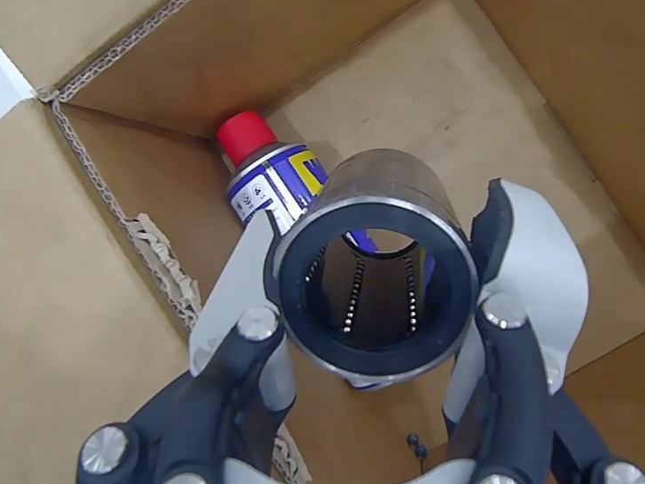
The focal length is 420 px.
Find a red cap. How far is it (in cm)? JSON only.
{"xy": [245, 133], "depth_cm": 27.0}
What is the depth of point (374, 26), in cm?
29.1
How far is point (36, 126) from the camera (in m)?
0.169
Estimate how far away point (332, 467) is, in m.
0.196
